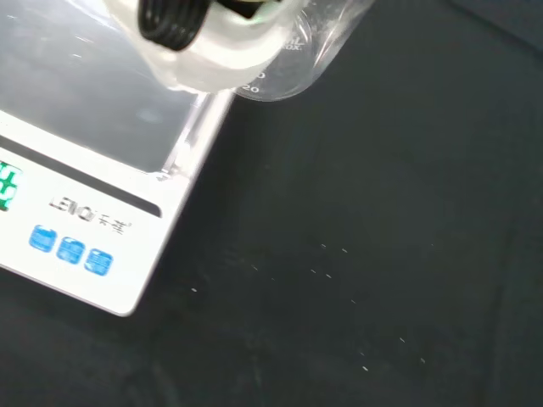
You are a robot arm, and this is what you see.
Q1. Farther one, the surface at (405, 63) or the surface at (37, 35)? Reply in plain English.
A1. My answer is the surface at (405, 63).

